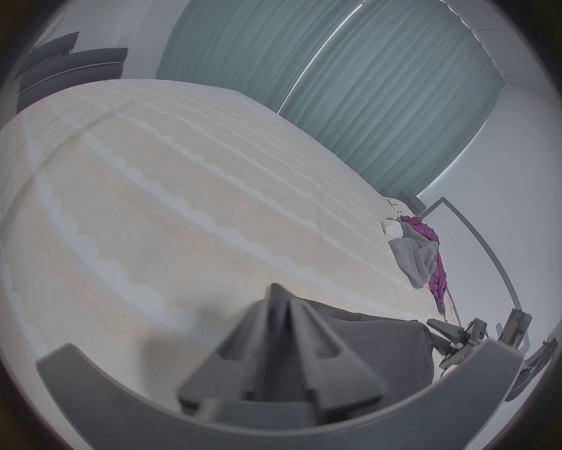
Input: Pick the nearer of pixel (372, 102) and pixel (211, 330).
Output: pixel (211, 330)
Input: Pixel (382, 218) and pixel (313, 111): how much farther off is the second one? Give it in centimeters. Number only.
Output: 59.2
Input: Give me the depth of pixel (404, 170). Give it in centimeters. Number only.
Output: 123.6
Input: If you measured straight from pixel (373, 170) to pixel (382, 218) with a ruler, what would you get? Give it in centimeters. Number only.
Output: 109.0
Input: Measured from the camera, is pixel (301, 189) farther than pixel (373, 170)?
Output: No
